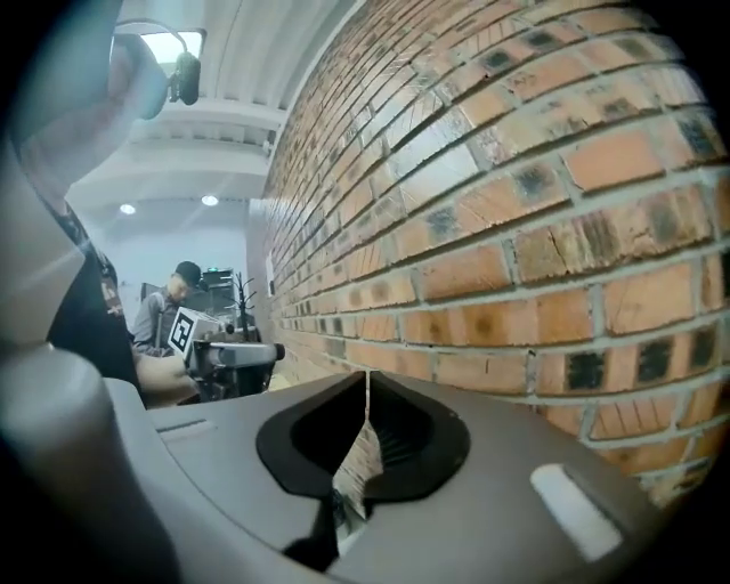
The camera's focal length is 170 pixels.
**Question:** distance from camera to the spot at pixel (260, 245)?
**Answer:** Around 153.9 centimeters.

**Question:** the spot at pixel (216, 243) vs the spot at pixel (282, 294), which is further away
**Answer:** I think the spot at pixel (216, 243).

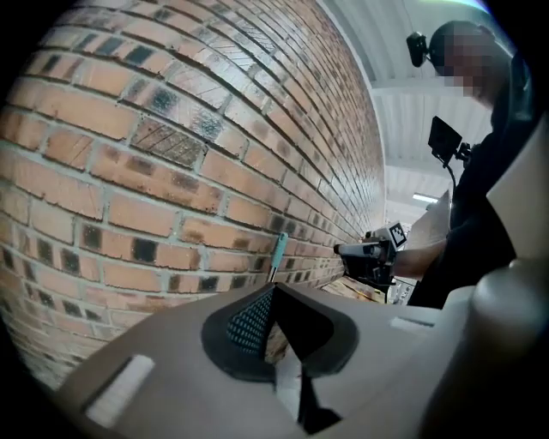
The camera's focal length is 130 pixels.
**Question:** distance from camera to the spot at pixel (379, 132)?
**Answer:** Around 112.8 centimeters.

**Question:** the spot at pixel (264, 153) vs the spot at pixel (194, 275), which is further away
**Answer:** I think the spot at pixel (264, 153).

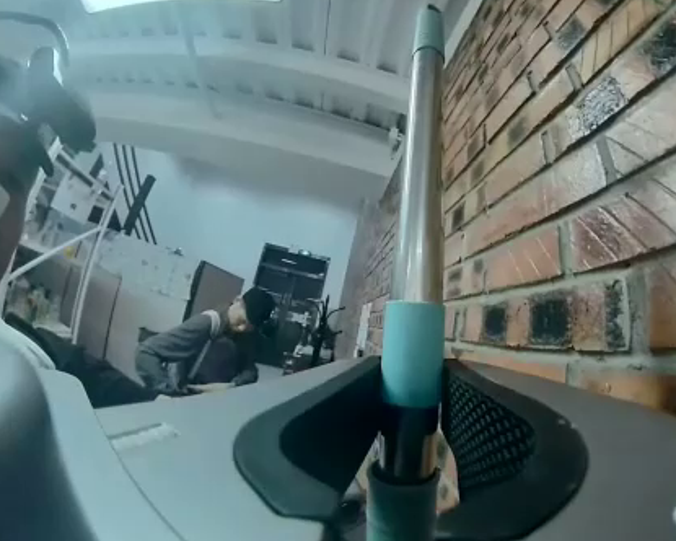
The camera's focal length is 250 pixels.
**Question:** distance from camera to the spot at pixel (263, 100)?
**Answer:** Around 161.8 centimeters.

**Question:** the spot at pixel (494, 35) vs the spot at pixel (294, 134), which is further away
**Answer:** I think the spot at pixel (294, 134).

